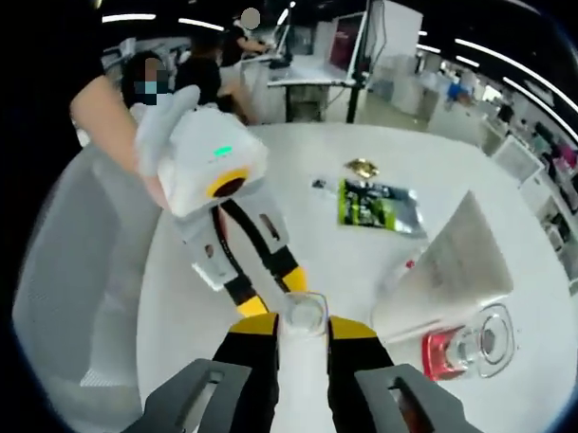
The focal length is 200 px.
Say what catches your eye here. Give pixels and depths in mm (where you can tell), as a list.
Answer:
- cap (304, 312): 107 mm
- grey chair (75, 299)

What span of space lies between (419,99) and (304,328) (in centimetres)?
378.8

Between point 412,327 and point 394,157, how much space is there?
1.434 feet

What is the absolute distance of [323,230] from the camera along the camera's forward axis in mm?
291

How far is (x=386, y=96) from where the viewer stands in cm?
299.0

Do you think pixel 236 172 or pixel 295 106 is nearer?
pixel 236 172

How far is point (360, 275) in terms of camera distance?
0.242 m

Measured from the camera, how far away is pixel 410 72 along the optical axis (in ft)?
7.470

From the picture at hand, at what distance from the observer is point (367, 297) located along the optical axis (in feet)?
0.727

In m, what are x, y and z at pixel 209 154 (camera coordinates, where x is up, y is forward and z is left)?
(0.032, 0.096, 0.042)

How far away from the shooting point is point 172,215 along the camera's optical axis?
0.314m

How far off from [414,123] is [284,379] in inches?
138.16

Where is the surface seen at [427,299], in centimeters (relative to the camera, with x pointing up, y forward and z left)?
(-5.2, 9.6, -8.6)

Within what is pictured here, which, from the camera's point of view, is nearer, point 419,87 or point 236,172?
point 236,172

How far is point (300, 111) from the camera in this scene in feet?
7.022

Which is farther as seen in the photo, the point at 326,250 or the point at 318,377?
the point at 326,250

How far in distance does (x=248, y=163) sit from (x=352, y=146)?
0.422 meters

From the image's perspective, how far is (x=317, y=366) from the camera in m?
0.170
